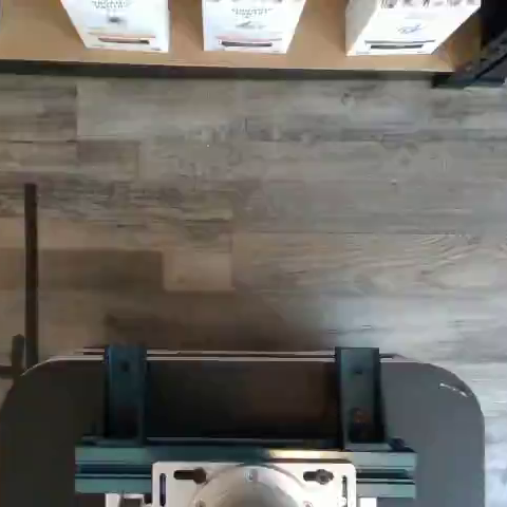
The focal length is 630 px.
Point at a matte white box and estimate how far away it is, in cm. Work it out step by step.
Position in the image: (382, 26)
Endpoints: (345, 27), (456, 27)
Apparent size = 456 - 345 = 111 px
Real size: about 15.7 cm
Depth = focal length * real size / apparent size = 630 * 15.7 / 111 = 89.1 cm
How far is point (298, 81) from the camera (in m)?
1.008
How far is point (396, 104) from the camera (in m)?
0.989
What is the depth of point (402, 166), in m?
0.990
